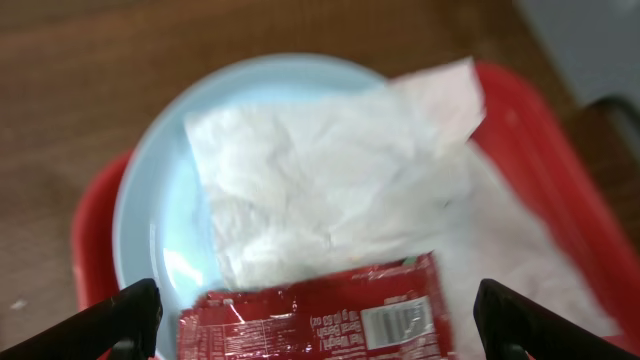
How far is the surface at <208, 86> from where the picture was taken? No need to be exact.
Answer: 19 centimetres
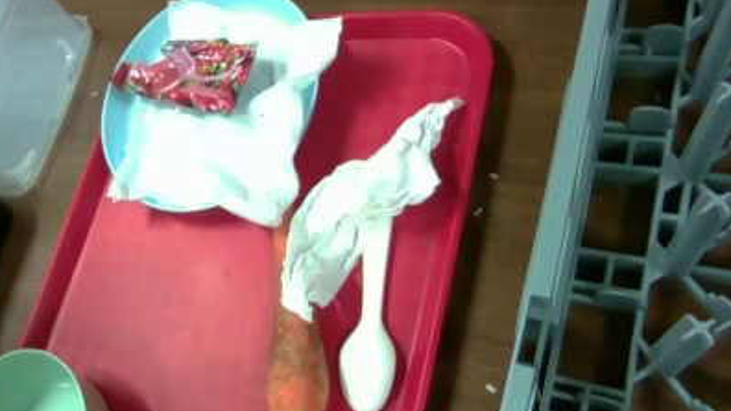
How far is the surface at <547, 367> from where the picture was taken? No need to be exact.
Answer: 32 centimetres
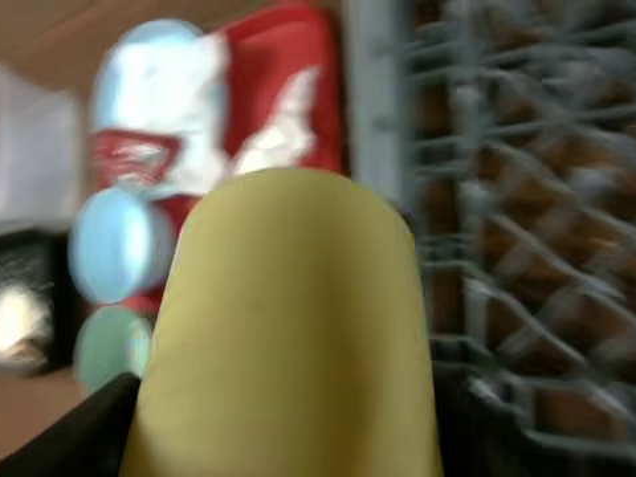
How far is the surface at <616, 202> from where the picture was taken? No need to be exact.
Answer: 29 centimetres
